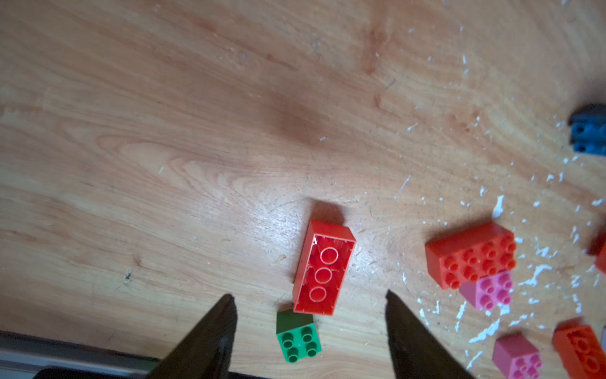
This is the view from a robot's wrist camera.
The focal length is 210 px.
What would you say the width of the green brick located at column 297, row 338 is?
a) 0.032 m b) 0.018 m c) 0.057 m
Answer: a
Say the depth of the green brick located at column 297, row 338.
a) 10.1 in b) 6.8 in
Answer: b
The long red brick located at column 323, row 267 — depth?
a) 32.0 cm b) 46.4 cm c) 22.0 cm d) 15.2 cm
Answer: d
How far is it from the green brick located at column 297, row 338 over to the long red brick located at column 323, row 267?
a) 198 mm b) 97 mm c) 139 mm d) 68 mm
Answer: d
